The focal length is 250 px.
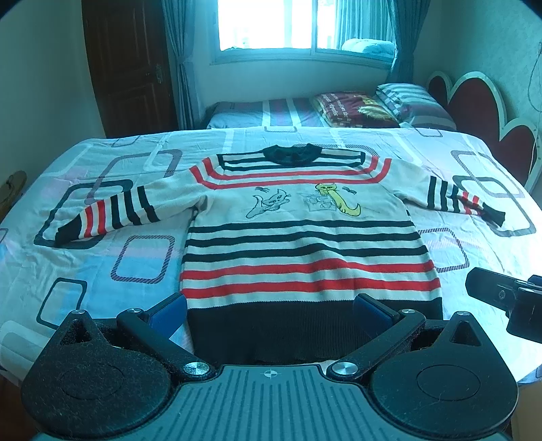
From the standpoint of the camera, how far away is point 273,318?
0.324 m

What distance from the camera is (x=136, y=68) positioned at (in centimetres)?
162.7

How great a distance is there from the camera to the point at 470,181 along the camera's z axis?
572 millimetres

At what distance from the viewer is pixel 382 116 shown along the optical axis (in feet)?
4.650

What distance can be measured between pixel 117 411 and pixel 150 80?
7.965 feet

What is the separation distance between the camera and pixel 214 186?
534mm

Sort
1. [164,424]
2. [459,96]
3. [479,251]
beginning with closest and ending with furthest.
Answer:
[164,424] < [479,251] < [459,96]

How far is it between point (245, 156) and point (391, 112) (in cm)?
147.8

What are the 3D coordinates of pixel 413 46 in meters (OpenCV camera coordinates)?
(1.225, -1.639, 1.470)

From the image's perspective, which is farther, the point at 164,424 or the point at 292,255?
the point at 292,255

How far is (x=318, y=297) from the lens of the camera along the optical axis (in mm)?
344

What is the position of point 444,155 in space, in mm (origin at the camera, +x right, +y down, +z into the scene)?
(570, -263, 662)

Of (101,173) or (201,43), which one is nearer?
(101,173)

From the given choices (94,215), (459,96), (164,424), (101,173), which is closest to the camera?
(164,424)

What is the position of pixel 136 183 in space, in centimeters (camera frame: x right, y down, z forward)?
(-34.9, -13.1, 57.0)

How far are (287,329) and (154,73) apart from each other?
230.5 centimetres

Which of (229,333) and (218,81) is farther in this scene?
(218,81)

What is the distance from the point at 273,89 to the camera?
74.41 inches

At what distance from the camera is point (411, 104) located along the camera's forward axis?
1.386 metres

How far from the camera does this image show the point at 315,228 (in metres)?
0.436

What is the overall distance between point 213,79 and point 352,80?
1.199m

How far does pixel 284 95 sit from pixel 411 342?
222.2 cm

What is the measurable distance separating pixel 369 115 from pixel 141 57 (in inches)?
76.10
